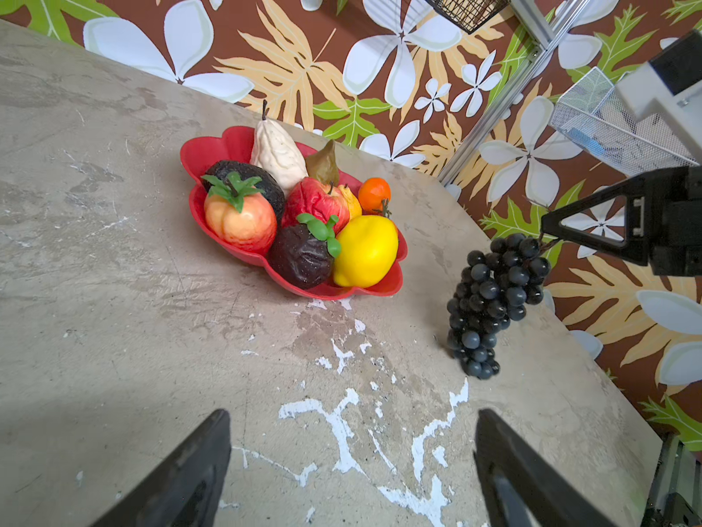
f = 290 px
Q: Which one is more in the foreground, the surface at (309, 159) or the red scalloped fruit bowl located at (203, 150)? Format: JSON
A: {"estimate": "red scalloped fruit bowl located at (203, 150)"}
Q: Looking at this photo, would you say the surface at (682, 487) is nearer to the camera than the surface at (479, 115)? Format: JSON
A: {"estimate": true}
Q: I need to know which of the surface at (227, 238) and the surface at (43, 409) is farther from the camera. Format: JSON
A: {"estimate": "surface at (227, 238)"}
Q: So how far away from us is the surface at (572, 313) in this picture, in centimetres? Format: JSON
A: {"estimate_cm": 66.9}
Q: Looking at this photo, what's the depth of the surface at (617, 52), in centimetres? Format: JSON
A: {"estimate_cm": 62.1}
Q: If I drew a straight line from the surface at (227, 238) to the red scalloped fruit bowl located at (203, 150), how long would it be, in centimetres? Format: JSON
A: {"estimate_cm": 11.8}
